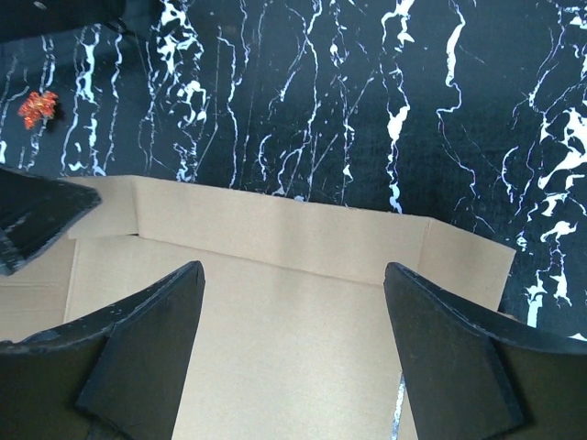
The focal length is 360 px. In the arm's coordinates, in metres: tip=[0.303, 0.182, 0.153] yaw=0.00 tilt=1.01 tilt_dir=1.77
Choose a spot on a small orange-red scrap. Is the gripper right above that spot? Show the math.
Small orange-red scrap: at (38, 107)
Where the gripper would land: (348, 266)
Error right in the picture ~ -0.325 m
Error up in the picture ~ 0.169 m
Picture right, in the arm's axes = (cos(yaw), sin(yaw)) = (cos(0.00), sin(0.00)) = (1.000, 0.000)
Picture up, in the arm's axes = (-sin(yaw), cos(yaw)) = (0.000, 1.000)
Move = error right * picture right + error up * picture up = -0.325 * (1.000, 0.000) + 0.169 * (0.000, 1.000) = (-0.325, 0.169) m
Target = tip + move = (0.303, 0.182) + (-0.325, 0.169) = (-0.022, 0.351) m
Distance to move = sqrt((-0.325)**2 + 0.169**2) = 0.366 m
Lined up (within 0.02 m)? 0.366 >= 0.02, so no
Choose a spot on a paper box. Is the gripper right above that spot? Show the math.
Paper box: at (294, 357)
Where the gripper would land: (348, 266)
Error right in the picture ~ -0.046 m
Error up in the picture ~ -0.072 m
Picture right, in the arm's axes = (cos(yaw), sin(yaw)) = (cos(0.00), sin(0.00)) = (1.000, 0.000)
Picture up, in the arm's axes = (-sin(yaw), cos(yaw)) = (0.000, 1.000)
Move = error right * picture right + error up * picture up = -0.046 * (1.000, 0.000) + (-0.072) * (0.000, 1.000) = (-0.046, -0.072) m
Target = tip + move = (0.303, 0.182) + (-0.046, -0.072) = (0.257, 0.110) m
Distance to move = sqrt((-0.046)**2 + (-0.072)**2) = 0.085 m
Lined up (within 0.02 m)? 0.085 >= 0.02, so no
